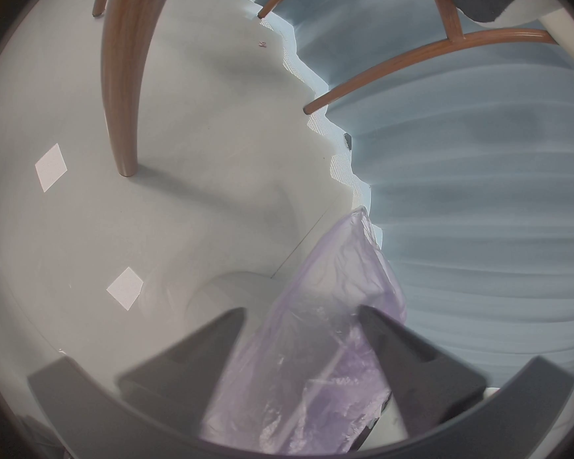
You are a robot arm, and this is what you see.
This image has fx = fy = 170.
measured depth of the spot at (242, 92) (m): 0.332
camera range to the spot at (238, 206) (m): 0.327
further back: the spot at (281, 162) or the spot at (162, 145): spot at (281, 162)
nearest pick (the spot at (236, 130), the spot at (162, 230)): spot at (162, 230)
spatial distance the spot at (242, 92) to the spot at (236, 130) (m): 0.114
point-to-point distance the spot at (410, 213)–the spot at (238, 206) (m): 0.566
